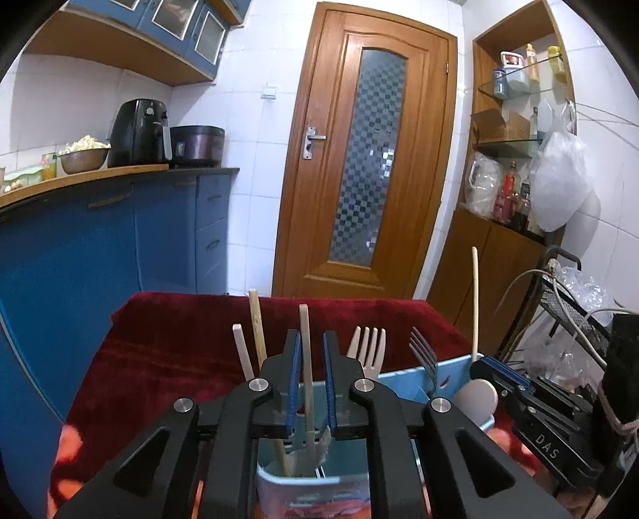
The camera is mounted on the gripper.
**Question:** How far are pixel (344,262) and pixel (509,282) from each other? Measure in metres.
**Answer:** 0.909 m

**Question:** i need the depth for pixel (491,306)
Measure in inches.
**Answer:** 29.6 in

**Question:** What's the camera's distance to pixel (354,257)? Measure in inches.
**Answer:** 55.1 in

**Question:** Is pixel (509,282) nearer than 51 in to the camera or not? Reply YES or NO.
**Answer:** YES

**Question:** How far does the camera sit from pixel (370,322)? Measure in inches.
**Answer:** 15.4 in

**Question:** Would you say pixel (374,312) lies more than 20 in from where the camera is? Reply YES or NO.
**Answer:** NO

